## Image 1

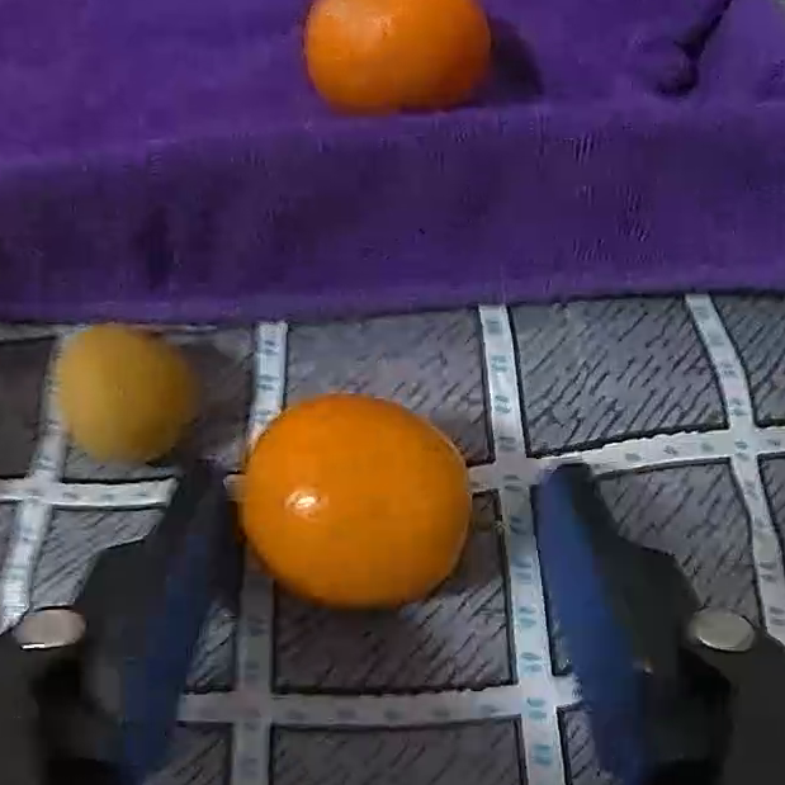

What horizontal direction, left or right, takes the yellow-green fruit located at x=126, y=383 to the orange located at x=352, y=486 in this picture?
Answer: Right.
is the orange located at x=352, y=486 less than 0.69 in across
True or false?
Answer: False.
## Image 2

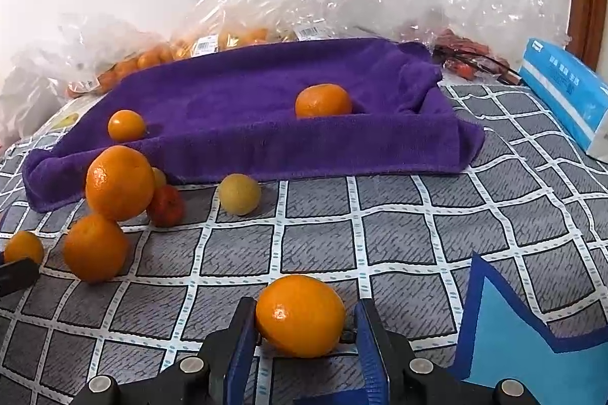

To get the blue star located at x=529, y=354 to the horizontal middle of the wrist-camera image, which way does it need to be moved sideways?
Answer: Left.
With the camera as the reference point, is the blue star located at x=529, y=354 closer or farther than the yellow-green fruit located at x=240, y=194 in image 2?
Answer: Closer.
